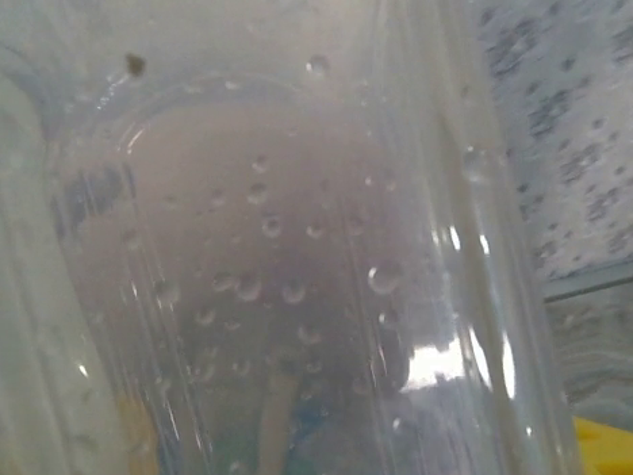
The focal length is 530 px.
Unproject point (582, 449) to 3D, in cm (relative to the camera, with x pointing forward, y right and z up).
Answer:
(7.0, 3.6, -2.8)

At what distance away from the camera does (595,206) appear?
569 millimetres

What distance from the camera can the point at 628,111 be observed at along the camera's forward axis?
1.580ft

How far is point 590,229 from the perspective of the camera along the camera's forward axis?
594 millimetres

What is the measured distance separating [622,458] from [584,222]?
578 mm

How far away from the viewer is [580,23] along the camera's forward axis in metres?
0.400

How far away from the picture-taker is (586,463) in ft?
0.221

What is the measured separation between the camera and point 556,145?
486 millimetres

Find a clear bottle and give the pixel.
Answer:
(268, 249)

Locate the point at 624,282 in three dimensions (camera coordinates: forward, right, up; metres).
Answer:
(0.625, 0.370, -0.054)

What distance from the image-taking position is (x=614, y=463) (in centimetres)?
6.7

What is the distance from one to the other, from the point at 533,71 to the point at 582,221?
0.231 m

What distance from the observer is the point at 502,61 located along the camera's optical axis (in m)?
0.405
